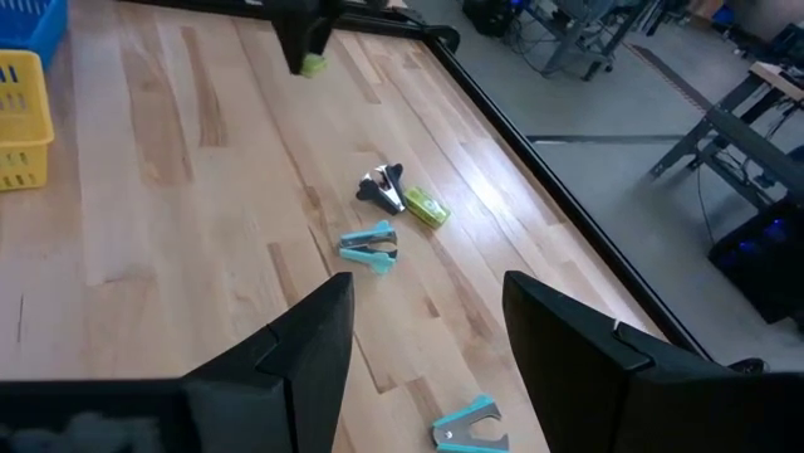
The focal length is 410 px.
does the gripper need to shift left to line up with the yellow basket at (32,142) yep
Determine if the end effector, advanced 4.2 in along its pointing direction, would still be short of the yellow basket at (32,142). yep
